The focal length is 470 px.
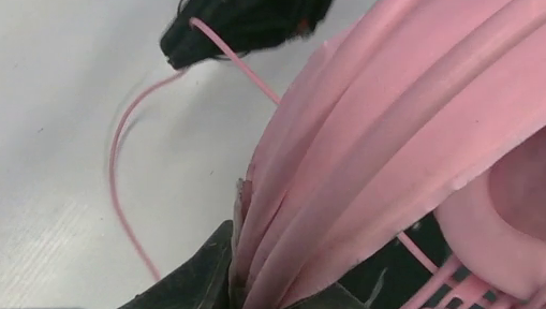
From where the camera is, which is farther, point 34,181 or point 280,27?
point 34,181

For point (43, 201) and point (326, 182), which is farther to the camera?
point (43, 201)

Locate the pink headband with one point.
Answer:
(461, 76)

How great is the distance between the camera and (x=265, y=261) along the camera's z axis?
9.3cm

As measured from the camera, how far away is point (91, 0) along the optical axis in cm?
49.7

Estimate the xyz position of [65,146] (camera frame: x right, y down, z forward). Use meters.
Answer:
(-0.199, -0.007, 0.450)

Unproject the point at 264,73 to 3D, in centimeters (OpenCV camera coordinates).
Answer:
(-1.0, -9.4, 54.8)

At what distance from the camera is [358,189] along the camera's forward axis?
0.278 feet

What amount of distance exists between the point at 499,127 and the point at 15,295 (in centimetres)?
43.7

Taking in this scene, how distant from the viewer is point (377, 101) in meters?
0.089

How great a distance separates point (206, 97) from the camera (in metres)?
0.515

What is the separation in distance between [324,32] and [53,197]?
36.9 centimetres

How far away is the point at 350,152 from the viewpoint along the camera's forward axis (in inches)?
3.45

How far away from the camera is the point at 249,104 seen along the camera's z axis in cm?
53.1

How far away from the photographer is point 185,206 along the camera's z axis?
475 mm

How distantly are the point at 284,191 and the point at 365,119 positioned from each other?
0.074ft

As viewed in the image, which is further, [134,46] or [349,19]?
[349,19]

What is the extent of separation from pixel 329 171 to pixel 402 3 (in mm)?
35
